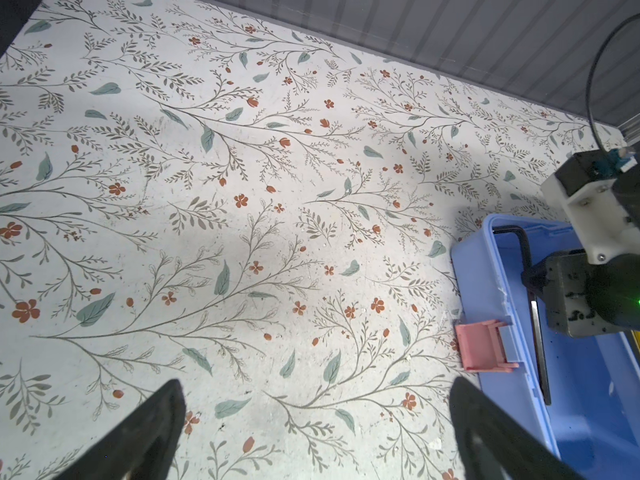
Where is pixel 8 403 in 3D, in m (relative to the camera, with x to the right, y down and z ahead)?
(-0.241, 0.118, 0.205)

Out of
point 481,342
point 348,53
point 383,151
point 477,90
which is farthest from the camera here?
point 477,90

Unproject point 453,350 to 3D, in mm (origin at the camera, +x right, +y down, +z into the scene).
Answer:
(157, 122, 321)

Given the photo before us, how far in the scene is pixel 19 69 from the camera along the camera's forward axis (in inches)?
12.04

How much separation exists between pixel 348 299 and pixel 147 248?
218mm

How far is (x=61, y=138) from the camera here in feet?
0.954

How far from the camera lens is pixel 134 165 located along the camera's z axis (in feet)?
0.989

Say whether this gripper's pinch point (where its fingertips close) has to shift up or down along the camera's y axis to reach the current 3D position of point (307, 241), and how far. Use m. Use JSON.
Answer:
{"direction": "up", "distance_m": 0.049}

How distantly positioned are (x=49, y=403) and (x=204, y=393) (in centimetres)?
11.5

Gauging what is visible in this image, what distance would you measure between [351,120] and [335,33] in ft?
0.721

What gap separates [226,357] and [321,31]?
549 mm

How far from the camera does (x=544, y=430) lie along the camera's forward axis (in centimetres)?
23.8

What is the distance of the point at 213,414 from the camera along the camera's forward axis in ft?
0.777

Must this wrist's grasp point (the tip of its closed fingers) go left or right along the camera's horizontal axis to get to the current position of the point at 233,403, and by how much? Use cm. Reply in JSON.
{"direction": "left", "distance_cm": 7.6}

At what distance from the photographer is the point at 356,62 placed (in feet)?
1.569

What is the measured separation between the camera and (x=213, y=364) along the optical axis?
0.251m

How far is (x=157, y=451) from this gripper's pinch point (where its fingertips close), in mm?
50

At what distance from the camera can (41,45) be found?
32.6cm

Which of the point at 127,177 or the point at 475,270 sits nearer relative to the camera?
the point at 127,177

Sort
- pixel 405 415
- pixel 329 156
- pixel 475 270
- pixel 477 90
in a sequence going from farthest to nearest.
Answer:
pixel 477 90
pixel 329 156
pixel 475 270
pixel 405 415

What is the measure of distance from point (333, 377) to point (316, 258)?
0.119 metres

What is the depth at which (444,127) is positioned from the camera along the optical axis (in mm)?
474

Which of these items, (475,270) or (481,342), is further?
(475,270)

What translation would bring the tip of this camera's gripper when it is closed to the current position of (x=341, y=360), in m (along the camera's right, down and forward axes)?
(0.024, 0.067, 0.189)

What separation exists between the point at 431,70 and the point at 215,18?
1.317ft

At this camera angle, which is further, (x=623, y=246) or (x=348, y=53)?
(x=348, y=53)

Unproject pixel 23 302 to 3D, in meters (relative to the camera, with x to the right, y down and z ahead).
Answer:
(-0.257, 0.050, 0.230)
